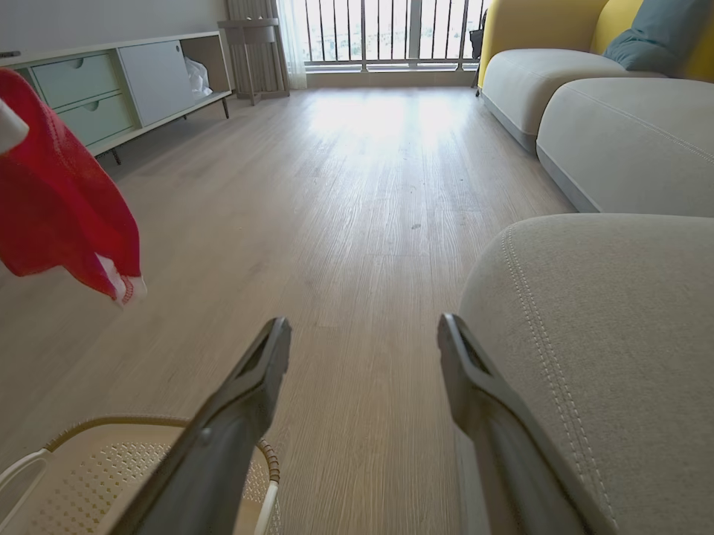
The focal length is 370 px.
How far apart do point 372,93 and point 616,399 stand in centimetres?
283.3

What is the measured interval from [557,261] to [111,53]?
1696 mm

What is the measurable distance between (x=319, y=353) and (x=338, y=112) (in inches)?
76.77

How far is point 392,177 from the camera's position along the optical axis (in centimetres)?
139.8

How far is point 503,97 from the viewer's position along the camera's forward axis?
1.752 m

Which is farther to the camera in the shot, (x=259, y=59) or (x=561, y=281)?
(x=259, y=59)

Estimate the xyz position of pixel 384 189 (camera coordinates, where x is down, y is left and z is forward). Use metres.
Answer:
(-0.280, -0.097, 1.319)

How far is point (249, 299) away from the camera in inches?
33.75

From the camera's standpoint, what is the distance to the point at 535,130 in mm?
1426

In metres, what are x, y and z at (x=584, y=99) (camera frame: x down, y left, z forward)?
(-0.484, -0.656, 1.043)

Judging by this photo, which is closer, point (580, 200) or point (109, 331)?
point (109, 331)

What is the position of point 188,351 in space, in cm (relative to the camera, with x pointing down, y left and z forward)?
(16.8, 33.7, 73.9)

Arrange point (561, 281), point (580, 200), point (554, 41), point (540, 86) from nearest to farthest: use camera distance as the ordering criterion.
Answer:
point (561, 281) < point (580, 200) < point (540, 86) < point (554, 41)

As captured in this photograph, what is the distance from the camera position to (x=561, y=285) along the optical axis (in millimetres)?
324

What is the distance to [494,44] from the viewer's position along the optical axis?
6.926ft

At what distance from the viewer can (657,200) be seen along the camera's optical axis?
704 millimetres

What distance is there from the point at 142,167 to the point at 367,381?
1.544m

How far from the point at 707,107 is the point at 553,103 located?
52.0 cm

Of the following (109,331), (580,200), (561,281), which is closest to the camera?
(561,281)

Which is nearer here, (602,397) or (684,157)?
(602,397)

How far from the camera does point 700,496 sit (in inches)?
6.76

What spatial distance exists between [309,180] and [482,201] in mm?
641

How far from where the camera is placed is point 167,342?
76.2 cm
